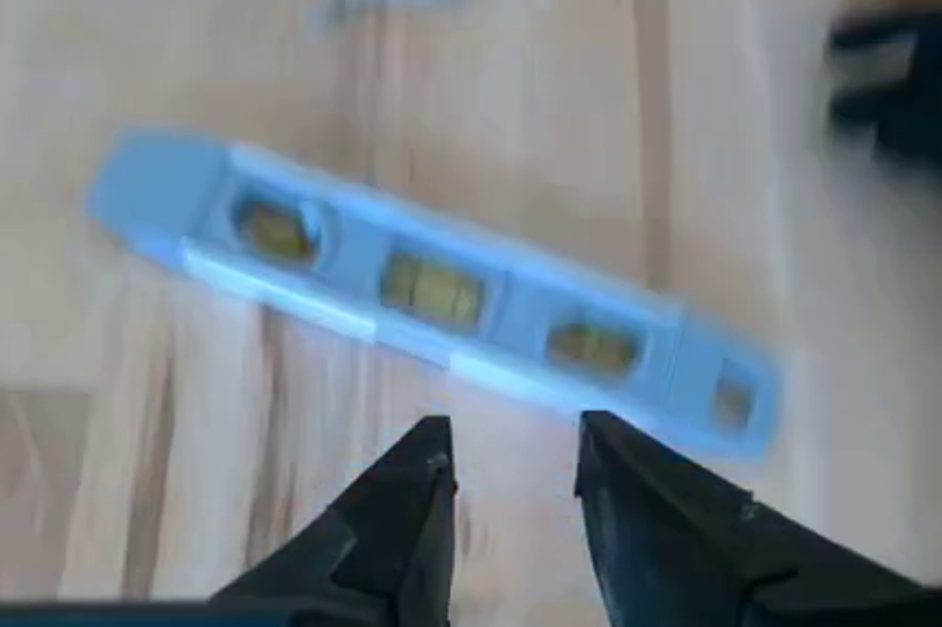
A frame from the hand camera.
Q1. What's the lateral misalignment of the silver level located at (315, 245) relative to the jaws? Reply in plain English.
A1. Taken left-right from the claw, the silver level is located 53 millimetres to the left.

Q2. Could you estimate how far the silver level is from the camera? Reply in plain English.
A2. The camera is separated from the silver level by 223 millimetres.

